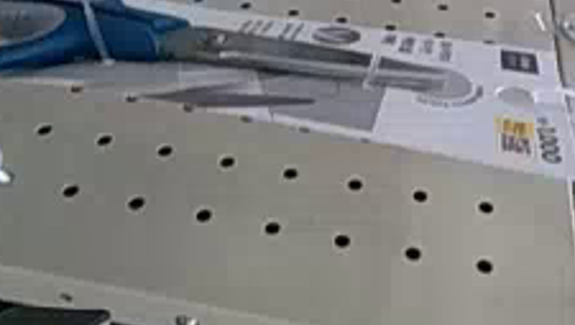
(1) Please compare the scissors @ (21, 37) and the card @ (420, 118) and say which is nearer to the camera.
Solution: the card
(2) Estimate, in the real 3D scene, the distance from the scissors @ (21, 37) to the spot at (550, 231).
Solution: 205 millimeters
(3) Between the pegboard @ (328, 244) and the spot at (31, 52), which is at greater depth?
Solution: the pegboard @ (328, 244)
